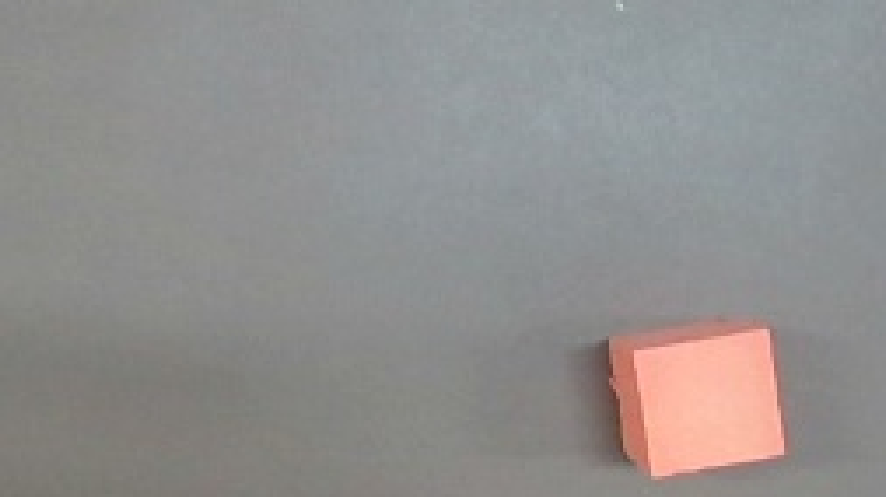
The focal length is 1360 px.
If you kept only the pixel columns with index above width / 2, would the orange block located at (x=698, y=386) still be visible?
Yes.
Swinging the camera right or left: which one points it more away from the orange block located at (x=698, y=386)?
Left.
